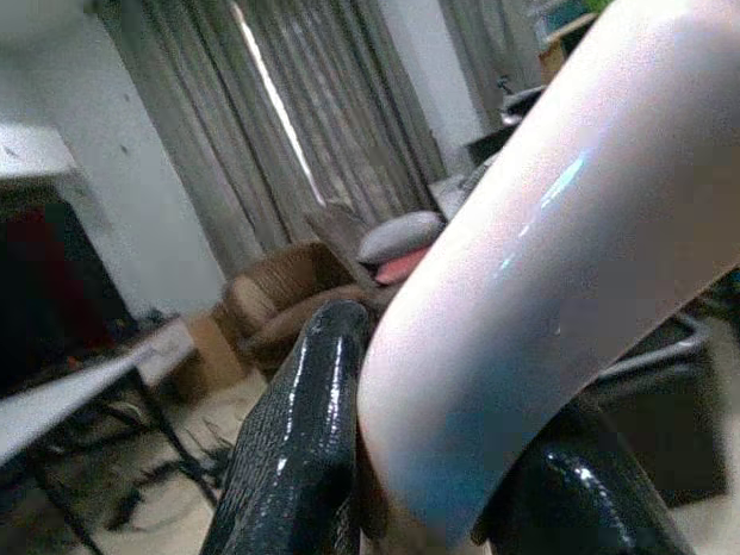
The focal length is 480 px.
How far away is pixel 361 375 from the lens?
6.9 cm

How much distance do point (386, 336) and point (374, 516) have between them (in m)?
0.023

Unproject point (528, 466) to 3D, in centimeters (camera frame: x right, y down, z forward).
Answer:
(2.0, 2.4, 6.1)

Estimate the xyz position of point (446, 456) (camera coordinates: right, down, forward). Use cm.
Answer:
(1.0, 2.2, 6.0)

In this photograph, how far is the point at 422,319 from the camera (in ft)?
0.202

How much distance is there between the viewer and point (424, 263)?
0.218 feet

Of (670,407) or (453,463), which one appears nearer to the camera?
(453,463)

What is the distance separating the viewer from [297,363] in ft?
0.235

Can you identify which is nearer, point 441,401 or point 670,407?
point 441,401

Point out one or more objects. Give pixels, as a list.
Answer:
- pale handle (549, 267)

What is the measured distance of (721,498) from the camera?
0.924 meters

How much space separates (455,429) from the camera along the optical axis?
0.060 metres

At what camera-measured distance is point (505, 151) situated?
0.064 m

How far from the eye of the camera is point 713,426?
0.913 meters

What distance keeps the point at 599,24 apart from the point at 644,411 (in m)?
1.005

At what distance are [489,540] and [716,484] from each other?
3.732ft

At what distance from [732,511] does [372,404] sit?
1.147 meters
